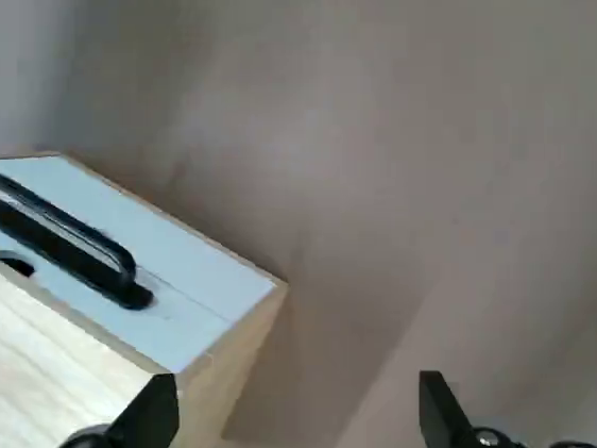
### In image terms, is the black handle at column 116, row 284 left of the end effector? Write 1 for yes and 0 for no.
1

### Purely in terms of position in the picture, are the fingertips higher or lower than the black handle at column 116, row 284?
lower

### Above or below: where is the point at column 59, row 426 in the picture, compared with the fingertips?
below

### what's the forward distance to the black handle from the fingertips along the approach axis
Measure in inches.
6.7

